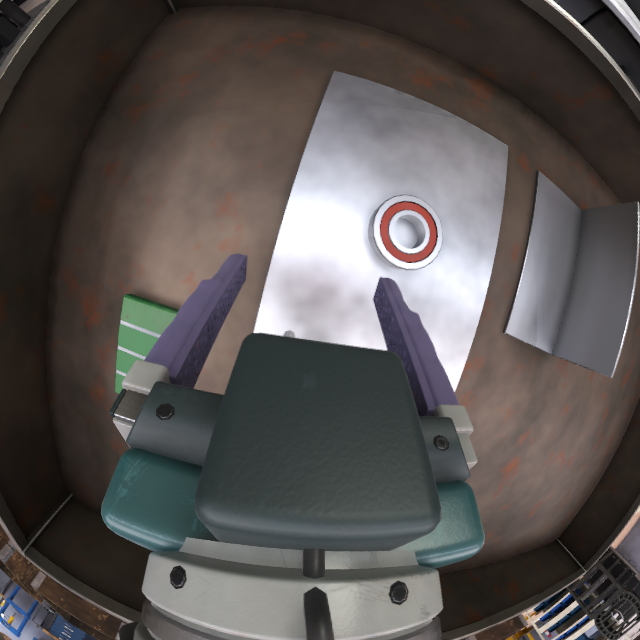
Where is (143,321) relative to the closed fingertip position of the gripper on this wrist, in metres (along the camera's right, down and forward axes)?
(-0.149, 0.027, 0.040)

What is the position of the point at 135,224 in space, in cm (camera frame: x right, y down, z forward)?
(-17.1, -8.8, 20.5)

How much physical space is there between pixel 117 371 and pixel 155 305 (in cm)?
8.2

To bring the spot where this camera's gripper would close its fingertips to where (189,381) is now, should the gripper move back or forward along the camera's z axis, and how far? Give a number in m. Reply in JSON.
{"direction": "back", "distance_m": 0.080}

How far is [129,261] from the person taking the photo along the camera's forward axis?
0.690 feet

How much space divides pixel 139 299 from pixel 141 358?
53 millimetres

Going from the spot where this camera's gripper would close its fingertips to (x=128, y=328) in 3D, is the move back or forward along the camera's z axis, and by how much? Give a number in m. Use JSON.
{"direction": "forward", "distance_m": 0.039}

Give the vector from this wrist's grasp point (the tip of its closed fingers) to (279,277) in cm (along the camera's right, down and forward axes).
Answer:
(-2.8, -0.8, 5.1)

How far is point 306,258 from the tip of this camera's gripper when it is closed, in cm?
5.5

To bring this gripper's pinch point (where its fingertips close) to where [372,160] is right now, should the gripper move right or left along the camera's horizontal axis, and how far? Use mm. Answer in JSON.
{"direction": "right", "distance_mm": 50}

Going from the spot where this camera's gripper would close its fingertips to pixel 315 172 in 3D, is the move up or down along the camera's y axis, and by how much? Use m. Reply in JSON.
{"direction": "up", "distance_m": 0.095}

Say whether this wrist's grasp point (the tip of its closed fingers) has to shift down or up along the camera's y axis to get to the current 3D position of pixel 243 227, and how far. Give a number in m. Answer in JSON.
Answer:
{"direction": "up", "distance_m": 0.051}

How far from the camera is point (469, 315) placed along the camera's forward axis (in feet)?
0.766

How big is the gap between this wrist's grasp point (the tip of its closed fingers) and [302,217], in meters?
0.072

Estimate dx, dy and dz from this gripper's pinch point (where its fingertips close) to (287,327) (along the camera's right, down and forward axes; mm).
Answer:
(-22, 32, 57)

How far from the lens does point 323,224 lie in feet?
0.698

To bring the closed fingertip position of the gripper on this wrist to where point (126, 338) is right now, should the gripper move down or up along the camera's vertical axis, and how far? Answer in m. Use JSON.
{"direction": "down", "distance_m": 0.043}

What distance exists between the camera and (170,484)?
0.041 meters

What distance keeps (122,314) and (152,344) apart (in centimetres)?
4.1

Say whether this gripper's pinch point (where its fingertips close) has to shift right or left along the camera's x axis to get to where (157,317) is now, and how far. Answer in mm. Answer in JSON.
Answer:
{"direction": "left", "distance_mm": 133}
